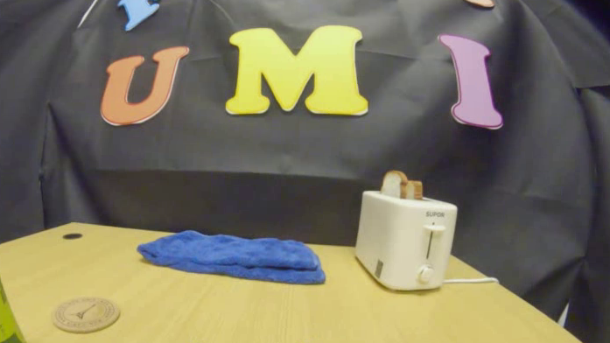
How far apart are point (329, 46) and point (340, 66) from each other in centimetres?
7.4

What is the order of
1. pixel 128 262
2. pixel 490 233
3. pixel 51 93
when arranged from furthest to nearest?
pixel 51 93
pixel 490 233
pixel 128 262

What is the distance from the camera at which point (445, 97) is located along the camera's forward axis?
1.988ft

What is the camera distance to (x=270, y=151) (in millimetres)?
662

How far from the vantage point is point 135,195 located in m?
0.68

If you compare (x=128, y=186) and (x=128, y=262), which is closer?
(x=128, y=262)

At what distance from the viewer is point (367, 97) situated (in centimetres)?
64.9

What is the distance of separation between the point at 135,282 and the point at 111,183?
493 mm

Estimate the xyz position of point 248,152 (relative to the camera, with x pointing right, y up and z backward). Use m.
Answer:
(-0.135, 0.054, -0.665)

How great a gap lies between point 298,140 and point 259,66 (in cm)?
25.5

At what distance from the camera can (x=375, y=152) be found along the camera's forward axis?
0.64m

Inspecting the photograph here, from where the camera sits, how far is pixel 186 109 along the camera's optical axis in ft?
2.27

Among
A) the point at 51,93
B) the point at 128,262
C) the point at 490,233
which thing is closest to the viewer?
the point at 128,262

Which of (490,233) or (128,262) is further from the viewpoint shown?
(490,233)

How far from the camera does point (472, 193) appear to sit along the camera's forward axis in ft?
2.01

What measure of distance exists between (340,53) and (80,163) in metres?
0.85

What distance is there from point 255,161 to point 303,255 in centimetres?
29.0

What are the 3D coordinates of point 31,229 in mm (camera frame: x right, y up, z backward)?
(-932, -163, -592)

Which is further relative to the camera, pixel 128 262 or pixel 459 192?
pixel 459 192

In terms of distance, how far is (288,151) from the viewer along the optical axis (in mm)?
658

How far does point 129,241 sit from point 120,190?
21.3 cm

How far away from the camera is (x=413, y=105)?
0.62 m

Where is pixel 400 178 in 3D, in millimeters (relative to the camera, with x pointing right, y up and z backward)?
(184, -7, -516)
